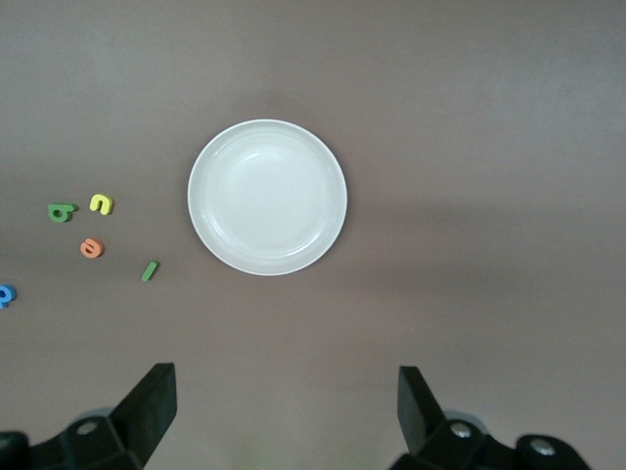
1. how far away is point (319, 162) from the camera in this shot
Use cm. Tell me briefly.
Maybe 47.6 centimeters.
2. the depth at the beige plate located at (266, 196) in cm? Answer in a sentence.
Its depth is about 49.4 centimeters.
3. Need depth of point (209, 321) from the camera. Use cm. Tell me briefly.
54.5 centimeters or so.
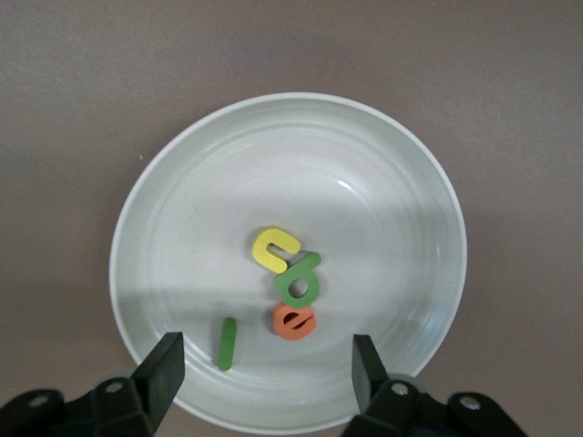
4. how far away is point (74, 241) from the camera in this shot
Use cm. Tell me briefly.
Maybe 19.8 centimeters.
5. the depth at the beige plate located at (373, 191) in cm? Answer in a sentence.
Its depth is about 21.1 centimeters.
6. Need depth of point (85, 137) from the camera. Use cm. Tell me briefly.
18.8 centimeters or so.
